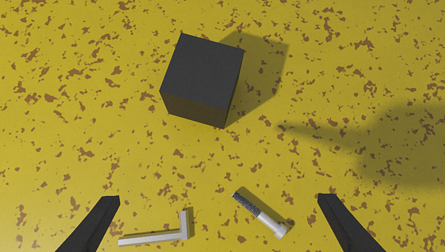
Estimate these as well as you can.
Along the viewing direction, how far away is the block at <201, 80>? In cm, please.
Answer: 22.8 cm
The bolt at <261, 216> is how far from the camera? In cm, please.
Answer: 24.4 cm
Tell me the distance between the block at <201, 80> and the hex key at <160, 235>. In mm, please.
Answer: 133 mm
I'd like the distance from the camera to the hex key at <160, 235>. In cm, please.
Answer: 23.9 cm
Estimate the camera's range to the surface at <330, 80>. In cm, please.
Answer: 29.5 cm
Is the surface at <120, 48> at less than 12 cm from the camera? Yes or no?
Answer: No
